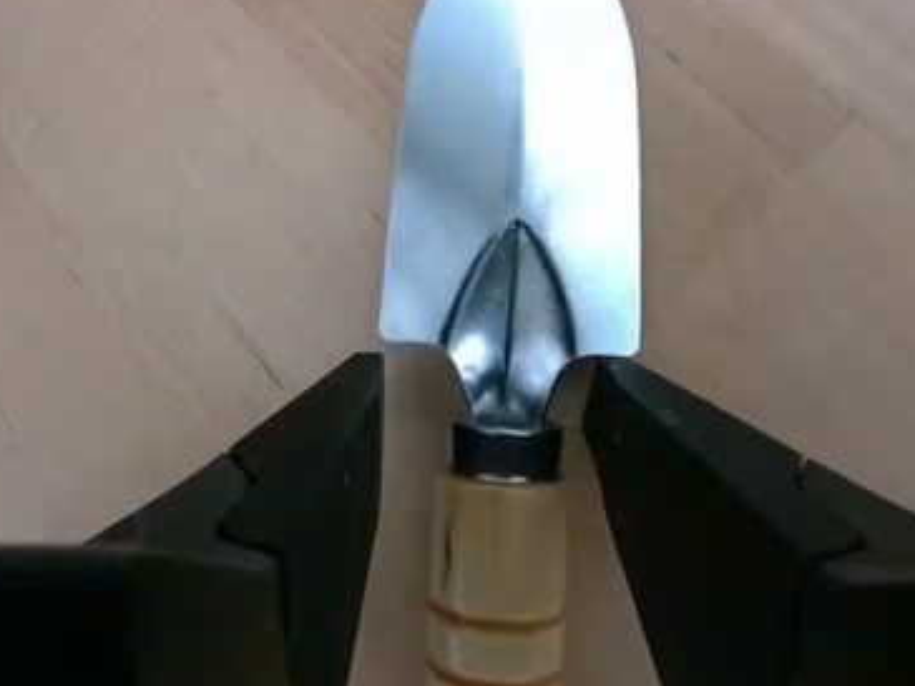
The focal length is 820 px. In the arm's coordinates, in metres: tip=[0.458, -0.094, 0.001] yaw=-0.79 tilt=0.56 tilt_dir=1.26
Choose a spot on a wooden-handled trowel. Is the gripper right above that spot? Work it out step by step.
Wooden-handled trowel: at (511, 265)
Where the gripper would land: (487, 388)
Offset right in the picture ≈ 0.004 m
Offset up in the picture ≈ 0.016 m
Picture right, in the arm's axes = (cos(yaw), sin(yaw)) = (cos(-0.79), sin(-0.79)) = (0.704, -0.710)
Picture up, in the arm's axes = (-sin(yaw), cos(yaw)) = (0.710, 0.704)
Move = offset right · picture right + offset up · picture up = 0.004 · (0.704, -0.710) + 0.016 · (0.710, 0.704) = (0.014, 0.008) m
New position = tip + move = (0.458, -0.094) + (0.014, 0.008) = (0.472, -0.086) m
Length of the move = √(0.014² + 0.008²) = 0.016 m
Lined up (within 0.02 m)? 0.016 < 0.02, so yes
